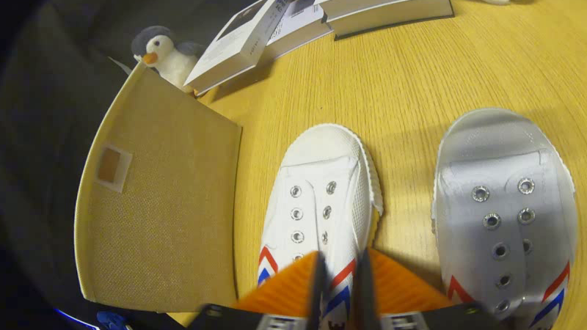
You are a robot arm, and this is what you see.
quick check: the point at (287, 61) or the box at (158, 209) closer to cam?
The box at (158, 209).

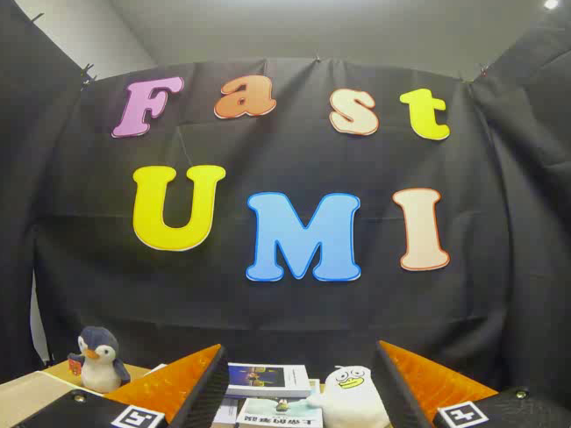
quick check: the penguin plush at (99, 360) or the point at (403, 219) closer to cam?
The penguin plush at (99, 360).

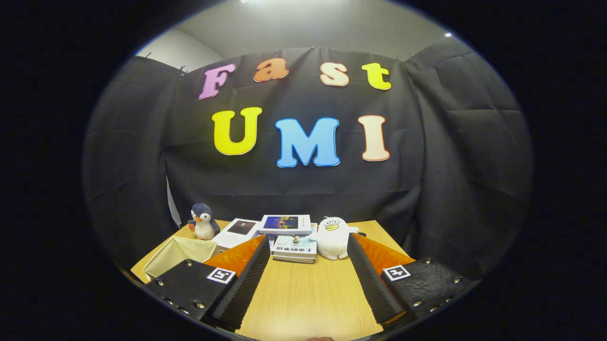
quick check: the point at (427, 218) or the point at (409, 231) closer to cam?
The point at (427, 218).

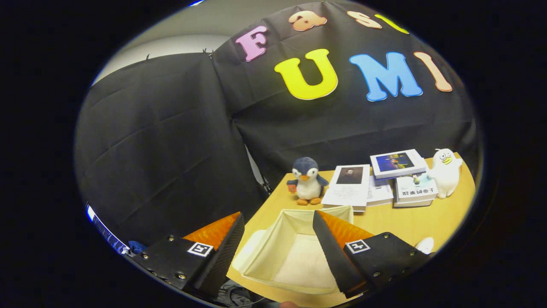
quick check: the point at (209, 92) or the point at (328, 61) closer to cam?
The point at (328, 61).

